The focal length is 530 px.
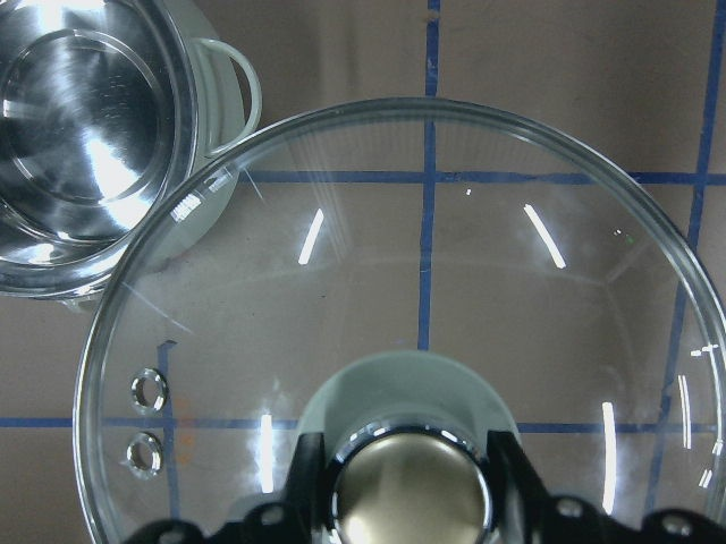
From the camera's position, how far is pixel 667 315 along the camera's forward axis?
45.6cm

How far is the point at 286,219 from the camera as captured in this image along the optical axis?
386 mm

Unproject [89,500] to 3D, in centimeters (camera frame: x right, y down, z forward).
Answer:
(-10.4, 8.6, 19.8)

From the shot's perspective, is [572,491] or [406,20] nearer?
[406,20]

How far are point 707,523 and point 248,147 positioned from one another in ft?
0.596

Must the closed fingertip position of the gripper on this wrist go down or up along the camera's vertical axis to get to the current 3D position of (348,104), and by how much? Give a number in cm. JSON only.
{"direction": "up", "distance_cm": 12.2}

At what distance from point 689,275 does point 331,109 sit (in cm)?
15.4

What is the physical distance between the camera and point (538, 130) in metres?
0.203

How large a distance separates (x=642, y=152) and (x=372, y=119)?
337 millimetres

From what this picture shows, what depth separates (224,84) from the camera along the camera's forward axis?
1.146 ft

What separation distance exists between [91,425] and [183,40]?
0.225m

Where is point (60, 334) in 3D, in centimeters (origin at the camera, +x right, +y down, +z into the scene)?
(-28.4, 5.9, 49.0)

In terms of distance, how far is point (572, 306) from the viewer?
46.6cm

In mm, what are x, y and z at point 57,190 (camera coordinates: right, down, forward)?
(-244, -64, 418)

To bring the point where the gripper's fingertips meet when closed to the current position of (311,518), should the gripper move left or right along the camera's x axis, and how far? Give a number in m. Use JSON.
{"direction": "left", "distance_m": 0.024}

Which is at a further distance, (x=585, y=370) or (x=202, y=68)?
(x=585, y=370)

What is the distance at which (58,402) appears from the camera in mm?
504

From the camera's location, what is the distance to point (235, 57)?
32.4cm

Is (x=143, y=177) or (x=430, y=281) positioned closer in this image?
(x=143, y=177)

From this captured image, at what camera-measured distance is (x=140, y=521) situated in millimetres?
213

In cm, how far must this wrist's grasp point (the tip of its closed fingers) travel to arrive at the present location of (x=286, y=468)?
33.1

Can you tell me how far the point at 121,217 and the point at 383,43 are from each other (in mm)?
254

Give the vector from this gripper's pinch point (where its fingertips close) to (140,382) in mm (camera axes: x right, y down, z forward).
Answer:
(-110, -9, 70)

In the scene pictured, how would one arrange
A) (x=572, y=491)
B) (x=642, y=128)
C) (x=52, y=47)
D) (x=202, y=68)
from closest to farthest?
(x=202, y=68)
(x=52, y=47)
(x=642, y=128)
(x=572, y=491)

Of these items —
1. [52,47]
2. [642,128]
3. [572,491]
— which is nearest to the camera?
[52,47]

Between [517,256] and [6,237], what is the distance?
0.403 meters

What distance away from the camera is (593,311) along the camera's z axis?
18.28 inches
